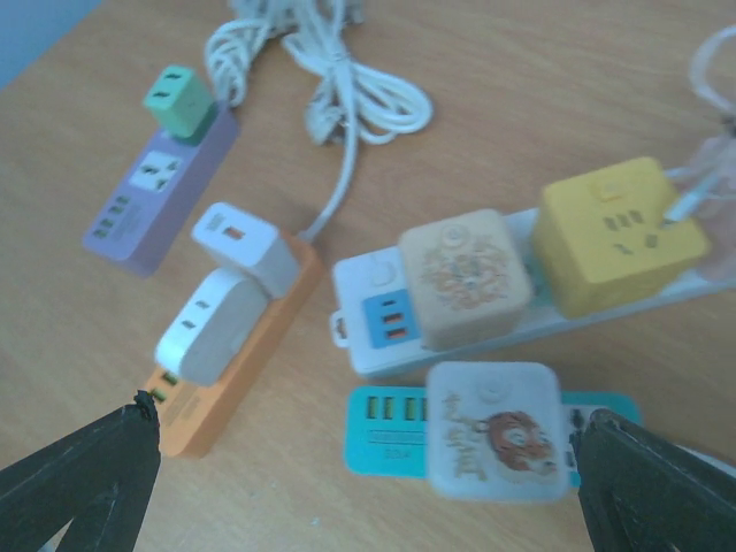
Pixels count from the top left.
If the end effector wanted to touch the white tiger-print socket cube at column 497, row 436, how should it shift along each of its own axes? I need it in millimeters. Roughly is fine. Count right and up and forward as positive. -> [54, -72, 69]
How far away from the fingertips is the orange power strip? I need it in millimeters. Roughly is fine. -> 213
